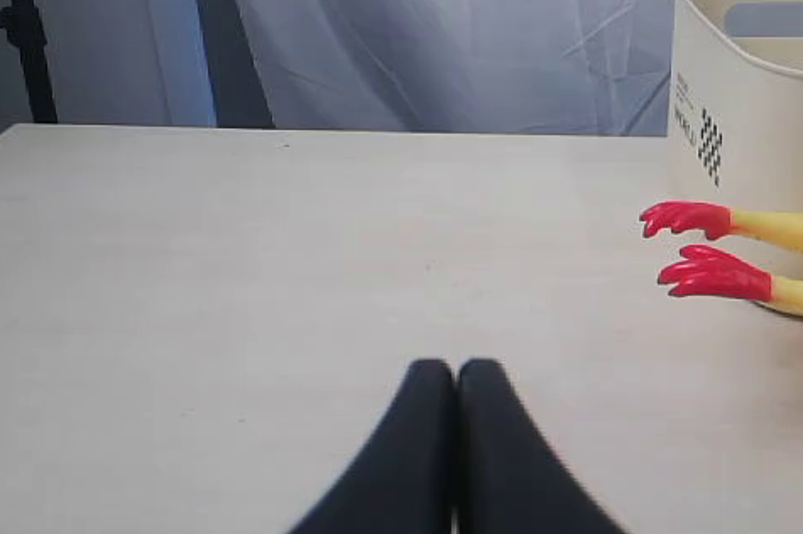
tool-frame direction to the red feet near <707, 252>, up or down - Down.
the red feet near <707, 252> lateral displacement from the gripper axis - 4.3 in right.
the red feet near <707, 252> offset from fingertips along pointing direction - 9.0 in.
